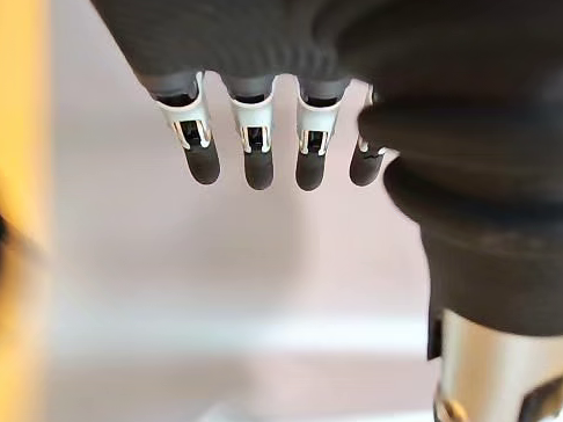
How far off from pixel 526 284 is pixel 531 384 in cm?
3.6

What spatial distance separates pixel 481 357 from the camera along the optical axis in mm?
78

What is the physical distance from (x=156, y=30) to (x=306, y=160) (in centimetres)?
9.7

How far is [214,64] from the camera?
8.5cm

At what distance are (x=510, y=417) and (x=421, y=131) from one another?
8.1 centimetres

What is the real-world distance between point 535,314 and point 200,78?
0.337 ft

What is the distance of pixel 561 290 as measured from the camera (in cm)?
5.7

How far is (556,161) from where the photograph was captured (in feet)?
0.158

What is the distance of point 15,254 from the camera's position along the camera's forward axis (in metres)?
0.362

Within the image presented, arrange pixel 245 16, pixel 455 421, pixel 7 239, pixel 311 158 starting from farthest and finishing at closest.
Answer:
1. pixel 7 239
2. pixel 311 158
3. pixel 455 421
4. pixel 245 16

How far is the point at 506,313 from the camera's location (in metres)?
0.064

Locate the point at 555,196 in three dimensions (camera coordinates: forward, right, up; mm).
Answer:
(52, 42, 2)

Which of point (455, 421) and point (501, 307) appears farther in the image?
point (455, 421)

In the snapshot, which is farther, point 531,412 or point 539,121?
point 531,412

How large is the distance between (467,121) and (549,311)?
0.038 metres

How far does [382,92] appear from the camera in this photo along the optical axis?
0.215 feet

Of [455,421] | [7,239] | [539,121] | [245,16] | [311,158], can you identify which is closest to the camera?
[539,121]

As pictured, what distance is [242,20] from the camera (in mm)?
69

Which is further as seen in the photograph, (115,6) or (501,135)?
(115,6)

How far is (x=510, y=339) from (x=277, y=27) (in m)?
0.079

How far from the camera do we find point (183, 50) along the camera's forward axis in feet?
0.262

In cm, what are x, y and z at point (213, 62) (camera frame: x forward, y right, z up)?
(8.4, -1.5, 3.3)

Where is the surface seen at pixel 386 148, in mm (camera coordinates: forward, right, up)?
(70, 21, 12)
